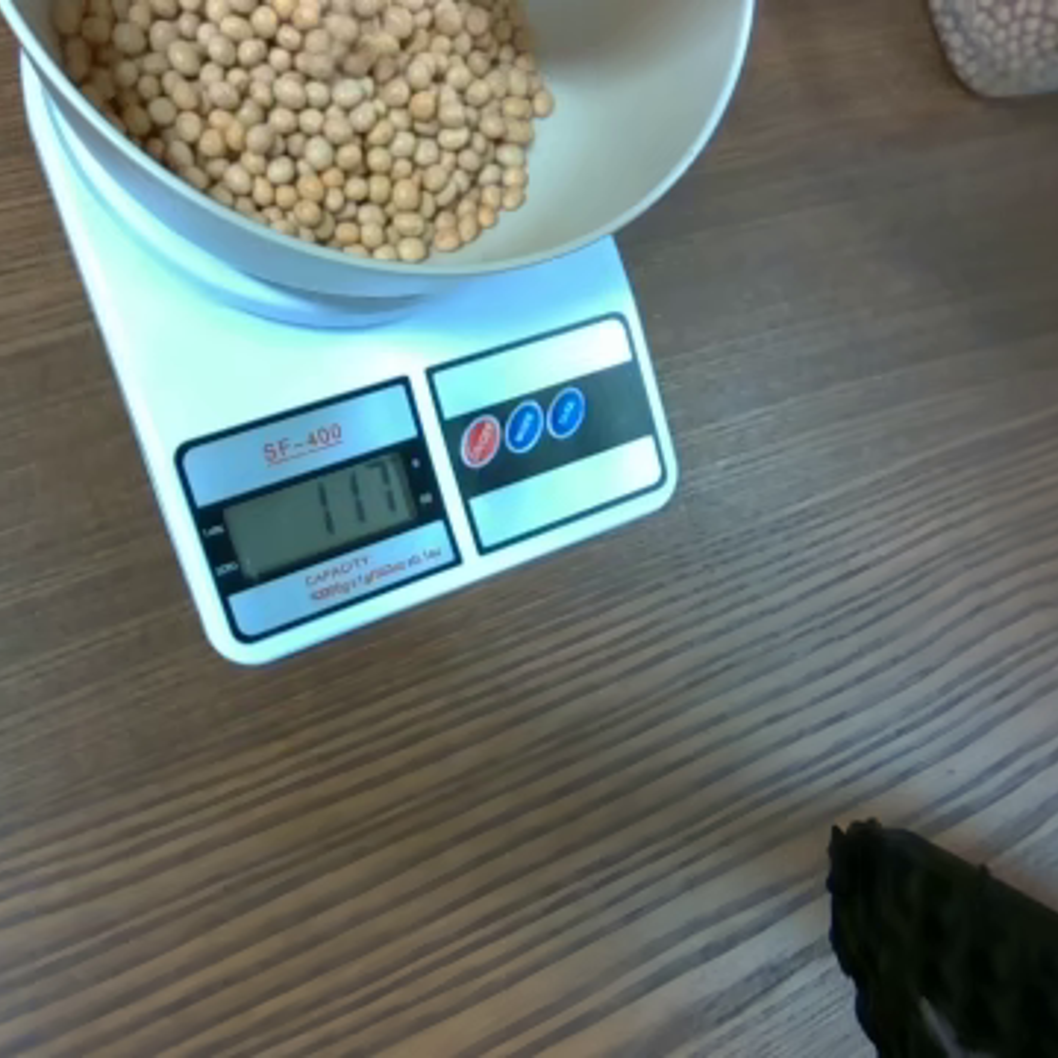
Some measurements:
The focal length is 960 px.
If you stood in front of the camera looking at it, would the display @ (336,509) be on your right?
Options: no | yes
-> yes
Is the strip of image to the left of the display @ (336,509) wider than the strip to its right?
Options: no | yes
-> no
